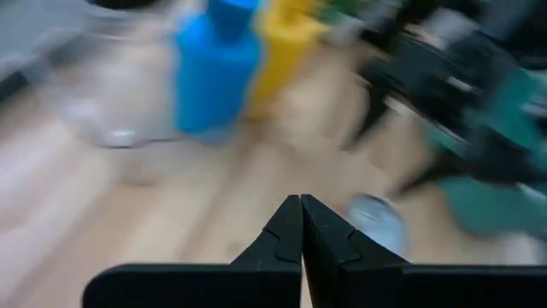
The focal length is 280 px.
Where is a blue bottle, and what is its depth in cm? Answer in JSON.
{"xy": [219, 45], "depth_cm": 22.3}
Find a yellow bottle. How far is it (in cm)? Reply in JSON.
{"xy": [289, 29], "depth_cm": 26.2}
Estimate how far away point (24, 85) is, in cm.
28.8
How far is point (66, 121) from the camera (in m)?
0.292
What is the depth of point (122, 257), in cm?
25.6
